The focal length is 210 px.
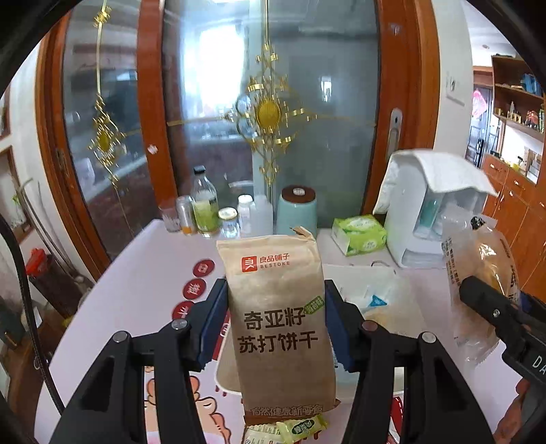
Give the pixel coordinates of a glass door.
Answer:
(266, 113)

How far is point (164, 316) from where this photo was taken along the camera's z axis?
14.61 inches

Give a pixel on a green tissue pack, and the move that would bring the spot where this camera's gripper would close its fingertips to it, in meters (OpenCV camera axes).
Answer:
(358, 234), offset (0.221, -0.027, 0.369)

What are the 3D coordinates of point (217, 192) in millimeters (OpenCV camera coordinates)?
(-169, -120, 630)

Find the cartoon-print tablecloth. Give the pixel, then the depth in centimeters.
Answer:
[136, 290], 41.8 centimeters

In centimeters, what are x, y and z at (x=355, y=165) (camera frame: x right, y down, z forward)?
(24.0, -19.1, 55.0)

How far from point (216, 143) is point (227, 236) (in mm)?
270

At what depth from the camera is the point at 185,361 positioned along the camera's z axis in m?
0.061

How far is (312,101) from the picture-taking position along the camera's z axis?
0.461 m

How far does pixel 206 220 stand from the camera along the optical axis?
56.6 centimetres

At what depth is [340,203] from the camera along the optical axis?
62.7 centimetres

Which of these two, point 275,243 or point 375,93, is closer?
point 275,243

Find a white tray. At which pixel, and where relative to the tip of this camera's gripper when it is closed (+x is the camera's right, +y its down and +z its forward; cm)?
[225,372], offset (-6.0, 15.1, 9.6)

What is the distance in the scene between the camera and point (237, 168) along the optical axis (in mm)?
587

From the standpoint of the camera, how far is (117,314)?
35.4cm

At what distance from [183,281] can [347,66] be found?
683 mm

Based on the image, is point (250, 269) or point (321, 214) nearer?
point (250, 269)

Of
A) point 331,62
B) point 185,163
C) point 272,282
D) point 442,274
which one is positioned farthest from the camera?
point 185,163

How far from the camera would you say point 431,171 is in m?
0.319

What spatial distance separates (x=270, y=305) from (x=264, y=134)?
510 millimetres

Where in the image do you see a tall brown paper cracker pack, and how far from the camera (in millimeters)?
(276, 307), 103 millimeters

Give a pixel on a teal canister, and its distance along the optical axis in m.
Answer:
(297, 212), 0.508 m

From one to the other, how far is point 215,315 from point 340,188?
587 mm
